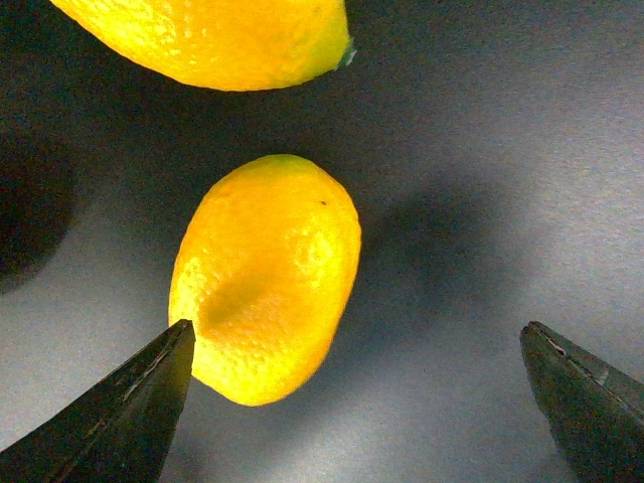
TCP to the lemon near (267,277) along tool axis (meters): 0.013
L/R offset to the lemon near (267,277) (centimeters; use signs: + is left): +2.3
